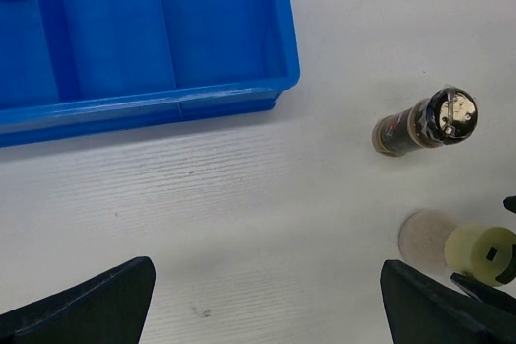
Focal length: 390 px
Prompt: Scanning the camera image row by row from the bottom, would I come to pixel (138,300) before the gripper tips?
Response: Yep.

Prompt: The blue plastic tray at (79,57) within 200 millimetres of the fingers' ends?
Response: Nope.

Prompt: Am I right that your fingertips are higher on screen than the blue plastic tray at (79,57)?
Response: Nope.

